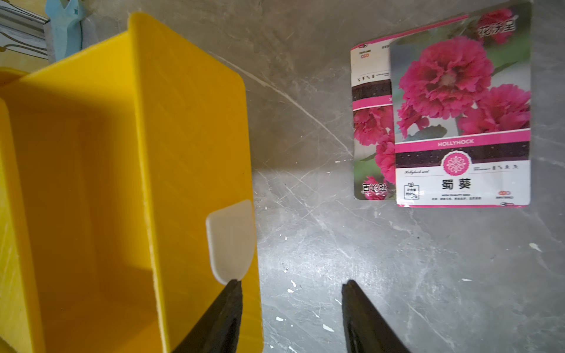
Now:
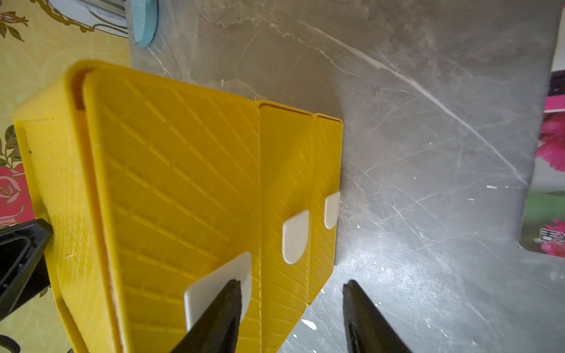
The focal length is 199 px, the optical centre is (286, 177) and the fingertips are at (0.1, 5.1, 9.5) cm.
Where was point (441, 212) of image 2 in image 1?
[314, 185]
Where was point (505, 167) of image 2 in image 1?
[341, 147]
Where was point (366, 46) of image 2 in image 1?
[255, 71]
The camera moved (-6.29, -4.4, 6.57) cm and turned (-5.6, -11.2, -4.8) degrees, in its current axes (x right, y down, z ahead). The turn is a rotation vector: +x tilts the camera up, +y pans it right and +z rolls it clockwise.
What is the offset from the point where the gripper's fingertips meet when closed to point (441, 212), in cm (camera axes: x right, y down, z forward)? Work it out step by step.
Same point in image 1: (314, 185)
Lens distortion: small
Without the rotation = (314, 185) rotated by (5.6, 11.2, 4.8) degrees = (355, 170)
Parallax in x = 355 - 441 = -86 px
Pixels from centre = 355 - 286 = 69 px
Depth = (focal length × move right - pixels from centre × move ahead) / parallax = (199 × (-6.29) - 69 × 6.57) / (-86) = (-1251.71 - 453.33) / (-86) = -1705.04 / (-86) = 19.8 cm
Right of the camera ≈ 15.4 cm
Down from the camera ≈ 3.3 cm
Offset = (right, down, depth) - fingertips = (15.4, 3.3, 19.8) - (0.1, 5.1, 9.5) = (15.3, -1.8, 10.3) cm
Would closing now pinch that exact spot? no
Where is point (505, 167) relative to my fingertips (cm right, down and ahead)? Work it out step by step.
Same point in image 1: (341, 147)
Lens distortion: small
Without the rotation = (341, 147) rotated by (5.6, 11.2, 4.8) degrees = (391, 130)
Parallax in x = 391 - 505 = -114 px
Pixels from centre = 391 - 286 = 105 px
Depth = (focal length × move right - pixels from centre × move ahead) / parallax = (199 × (-6.29) - 105 × 6.57) / (-114) = (-1251.71 - 689.85) / (-114) = -1941.56 / (-114) = 17.0 cm
Right of the camera = (x - centre x) × depth / focal length = (505 - 286) × 17.0 / 199 = 18.7 cm
Down from the camera = (y - centre y) × depth / focal length = (167 - 177) × 17.0 / 199 = -0.9 cm
Offset = (right, down, depth) - fingertips = (18.7, -0.9, 17.0) - (0.1, 5.1, 9.5) = (18.6, -6.0, 7.5) cm
Would closing now pinch that exact spot? no
